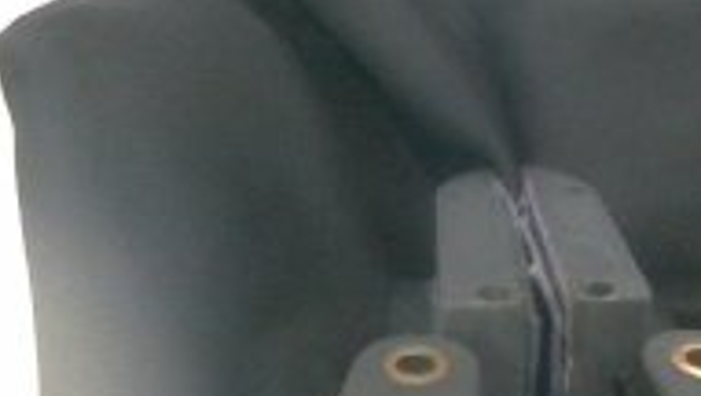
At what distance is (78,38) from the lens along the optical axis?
0.175 metres

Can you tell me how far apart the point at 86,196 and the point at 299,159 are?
0.142 feet

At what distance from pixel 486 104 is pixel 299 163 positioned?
0.043 m

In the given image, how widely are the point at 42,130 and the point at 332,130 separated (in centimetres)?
5.9

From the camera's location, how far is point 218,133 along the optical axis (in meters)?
0.176

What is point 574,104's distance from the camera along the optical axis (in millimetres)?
169

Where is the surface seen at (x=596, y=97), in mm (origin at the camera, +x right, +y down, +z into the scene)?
(54, -22, 169)

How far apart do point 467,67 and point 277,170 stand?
0.157 ft

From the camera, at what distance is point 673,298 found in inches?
5.49

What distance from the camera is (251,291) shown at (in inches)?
6.23

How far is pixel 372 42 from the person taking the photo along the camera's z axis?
0.178 metres

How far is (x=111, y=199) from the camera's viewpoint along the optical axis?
0.165 metres

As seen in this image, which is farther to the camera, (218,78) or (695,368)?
(218,78)

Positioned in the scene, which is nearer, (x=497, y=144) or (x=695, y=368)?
(x=695, y=368)

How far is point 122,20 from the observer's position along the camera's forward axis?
0.593 ft

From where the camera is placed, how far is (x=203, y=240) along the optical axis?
16.4cm

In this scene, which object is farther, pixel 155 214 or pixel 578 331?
pixel 155 214

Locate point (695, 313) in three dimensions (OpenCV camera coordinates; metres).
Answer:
(0.062, 0.021, 0.137)

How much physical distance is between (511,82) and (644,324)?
0.343 ft

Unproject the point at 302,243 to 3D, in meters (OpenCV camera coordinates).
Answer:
(-0.009, 0.009, 0.167)

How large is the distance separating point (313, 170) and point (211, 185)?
0.022m
